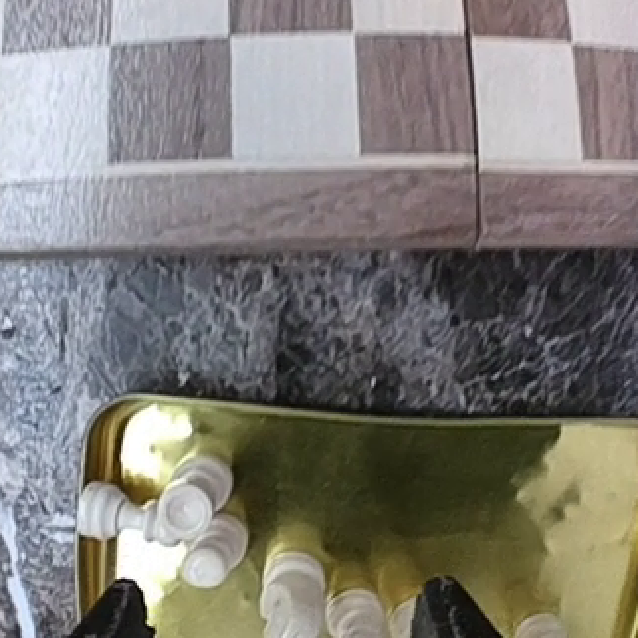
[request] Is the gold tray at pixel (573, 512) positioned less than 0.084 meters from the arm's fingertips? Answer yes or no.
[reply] No.
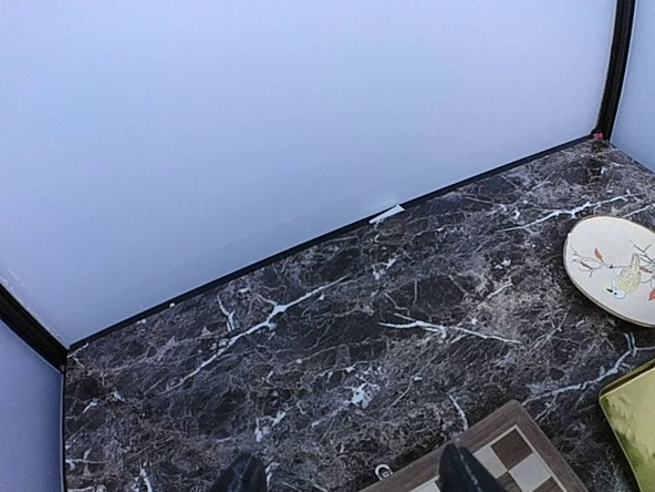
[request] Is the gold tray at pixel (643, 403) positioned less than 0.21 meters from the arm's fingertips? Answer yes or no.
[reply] No.
